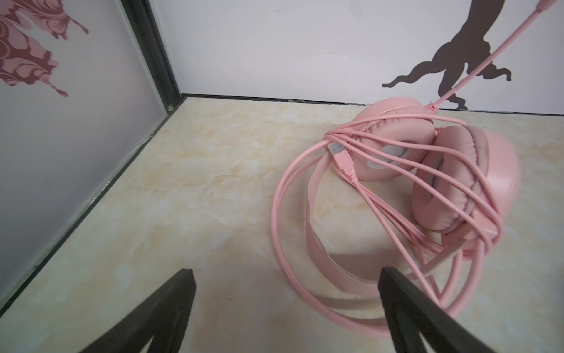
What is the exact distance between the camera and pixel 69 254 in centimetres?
18.9

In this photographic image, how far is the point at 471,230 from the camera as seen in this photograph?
15.4 cm

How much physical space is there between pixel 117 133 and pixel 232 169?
0.22 m

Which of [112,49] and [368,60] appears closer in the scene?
[112,49]

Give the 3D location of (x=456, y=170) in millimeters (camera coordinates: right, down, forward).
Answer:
(138, 2, 159)

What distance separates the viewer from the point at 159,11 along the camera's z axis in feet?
1.15

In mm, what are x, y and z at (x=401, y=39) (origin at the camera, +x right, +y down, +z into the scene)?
(218, -224, 369)

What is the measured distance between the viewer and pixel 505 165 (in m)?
0.16

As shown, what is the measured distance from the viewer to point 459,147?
167 mm

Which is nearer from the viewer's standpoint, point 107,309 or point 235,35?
point 107,309

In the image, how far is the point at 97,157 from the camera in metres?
0.29

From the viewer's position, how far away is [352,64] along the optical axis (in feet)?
1.30

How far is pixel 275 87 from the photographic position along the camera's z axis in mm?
427

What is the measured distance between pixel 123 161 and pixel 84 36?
17.0cm

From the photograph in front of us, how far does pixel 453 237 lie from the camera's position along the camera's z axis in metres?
0.17

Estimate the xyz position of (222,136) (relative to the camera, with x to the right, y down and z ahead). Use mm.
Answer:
(-104, -49, 326)

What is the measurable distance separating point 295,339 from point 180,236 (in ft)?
0.46

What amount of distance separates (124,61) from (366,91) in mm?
456

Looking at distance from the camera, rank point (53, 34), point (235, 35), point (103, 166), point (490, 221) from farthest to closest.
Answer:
point (235, 35) > point (103, 166) > point (53, 34) > point (490, 221)

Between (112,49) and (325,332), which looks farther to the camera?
(112,49)

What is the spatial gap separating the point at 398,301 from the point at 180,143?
12.74 inches

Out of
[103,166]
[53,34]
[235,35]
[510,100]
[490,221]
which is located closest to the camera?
[490,221]

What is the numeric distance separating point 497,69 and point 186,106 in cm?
62.4
